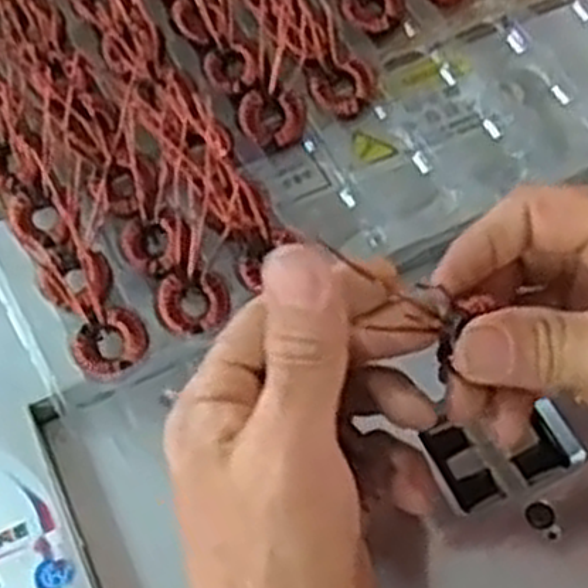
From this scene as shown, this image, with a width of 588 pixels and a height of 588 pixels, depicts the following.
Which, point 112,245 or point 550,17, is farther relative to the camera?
point 550,17

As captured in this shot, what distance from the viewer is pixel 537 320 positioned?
0.350m

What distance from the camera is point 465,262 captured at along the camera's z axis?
36.5 cm

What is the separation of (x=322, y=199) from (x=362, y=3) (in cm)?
10.4

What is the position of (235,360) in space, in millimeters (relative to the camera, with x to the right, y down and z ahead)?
(-18, 21, 349)

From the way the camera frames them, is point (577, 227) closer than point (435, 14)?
Yes

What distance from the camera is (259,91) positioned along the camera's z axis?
475 millimetres

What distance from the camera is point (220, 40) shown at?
0.492 metres

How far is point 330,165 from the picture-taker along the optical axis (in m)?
0.467

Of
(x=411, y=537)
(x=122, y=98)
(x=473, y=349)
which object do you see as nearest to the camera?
(x=473, y=349)

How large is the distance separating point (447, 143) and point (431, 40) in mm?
55

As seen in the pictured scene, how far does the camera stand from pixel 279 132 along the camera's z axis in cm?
46.9

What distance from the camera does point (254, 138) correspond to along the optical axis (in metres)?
0.466

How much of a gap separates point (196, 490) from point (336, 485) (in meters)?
0.041

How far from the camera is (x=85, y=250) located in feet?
1.441

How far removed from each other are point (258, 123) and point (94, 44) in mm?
88

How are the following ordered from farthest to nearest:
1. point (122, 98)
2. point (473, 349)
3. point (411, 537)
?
1. point (122, 98)
2. point (411, 537)
3. point (473, 349)

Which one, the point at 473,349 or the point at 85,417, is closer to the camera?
the point at 473,349

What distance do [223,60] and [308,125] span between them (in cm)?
5.0

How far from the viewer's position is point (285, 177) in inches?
18.16

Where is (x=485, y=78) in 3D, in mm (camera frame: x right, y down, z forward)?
(84, -94, 494)

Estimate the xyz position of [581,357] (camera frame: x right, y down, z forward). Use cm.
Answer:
(8.8, 1.9, 34.2)

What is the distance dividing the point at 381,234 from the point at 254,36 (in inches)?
4.35
